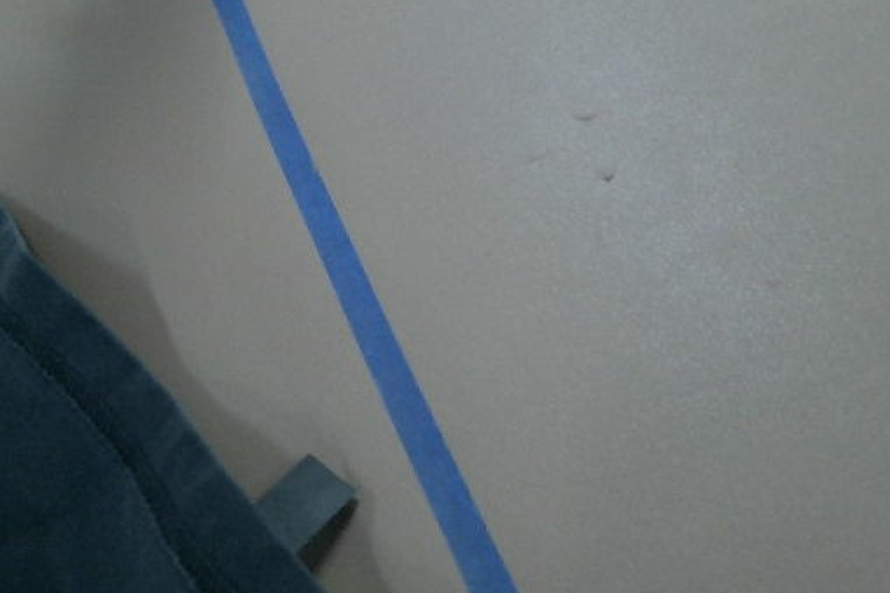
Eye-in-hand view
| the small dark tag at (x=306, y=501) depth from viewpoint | 19.9 cm |
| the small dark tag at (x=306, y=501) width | 2.0 cm |
